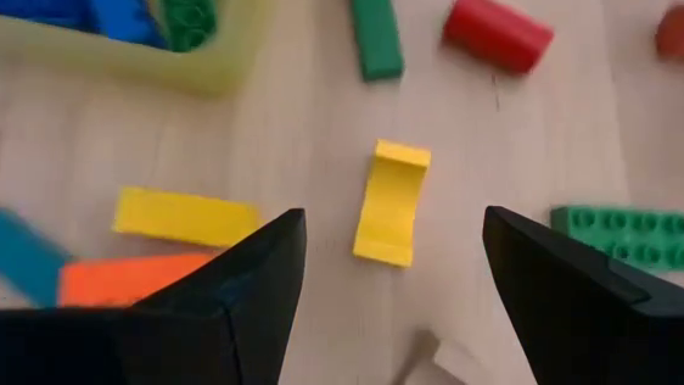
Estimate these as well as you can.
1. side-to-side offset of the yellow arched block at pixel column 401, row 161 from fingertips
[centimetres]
Right: 1.2 centimetres.
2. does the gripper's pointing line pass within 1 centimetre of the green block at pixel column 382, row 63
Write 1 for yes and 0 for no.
0
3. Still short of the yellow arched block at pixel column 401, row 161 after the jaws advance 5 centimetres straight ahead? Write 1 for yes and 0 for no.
1
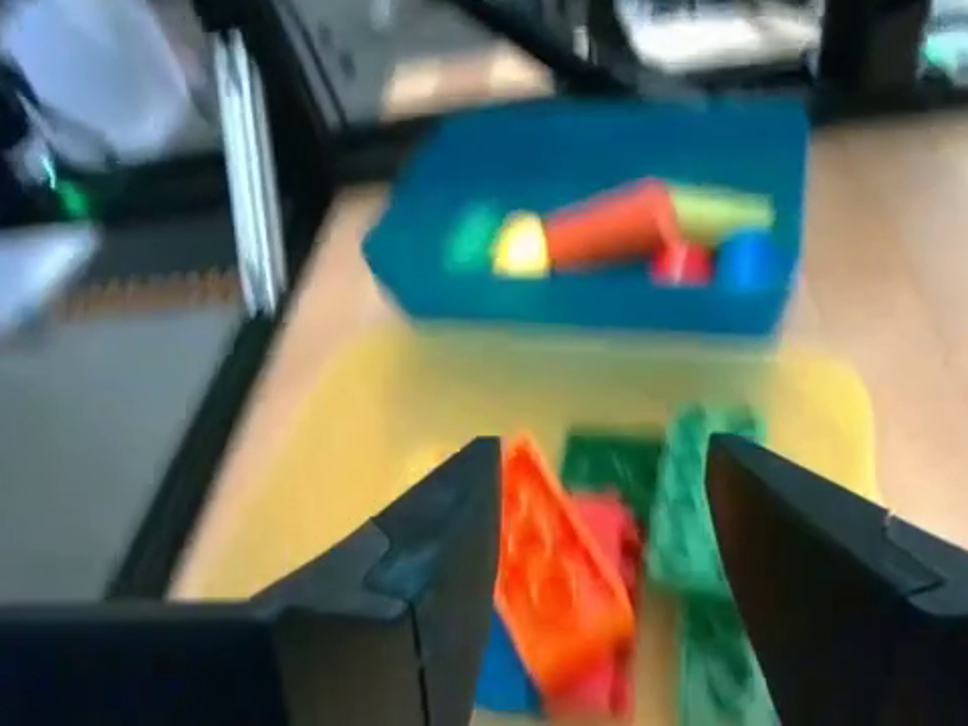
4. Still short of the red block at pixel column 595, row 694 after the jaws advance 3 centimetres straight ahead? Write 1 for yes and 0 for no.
1
